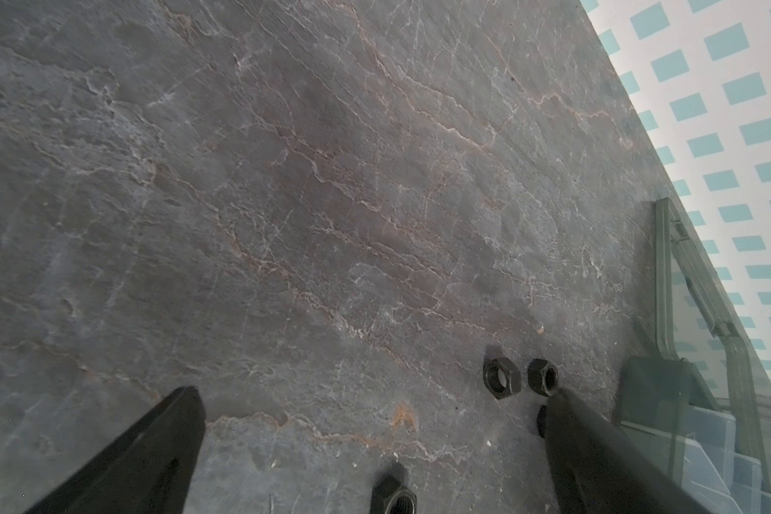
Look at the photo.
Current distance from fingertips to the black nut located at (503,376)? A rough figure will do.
about 17 centimeters
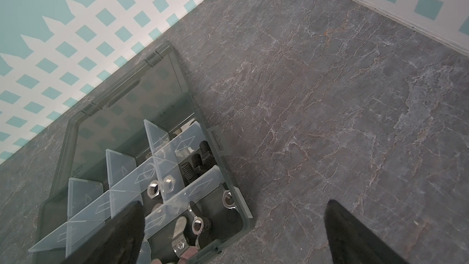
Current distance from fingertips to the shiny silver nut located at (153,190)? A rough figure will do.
about 24 centimeters
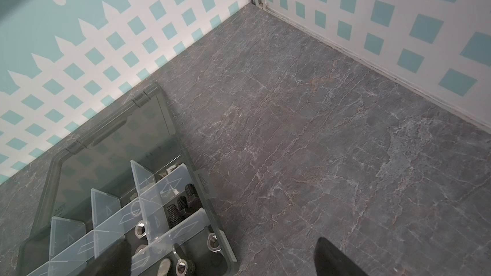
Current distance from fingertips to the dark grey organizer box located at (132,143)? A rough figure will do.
about 36 centimeters
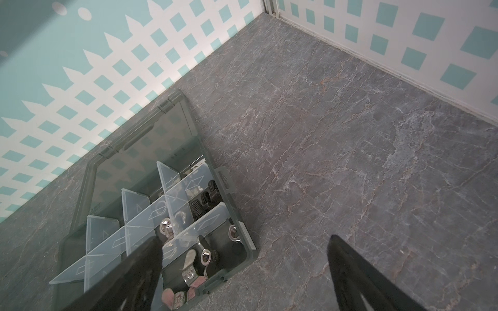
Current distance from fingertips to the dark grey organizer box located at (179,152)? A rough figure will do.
about 24 centimeters
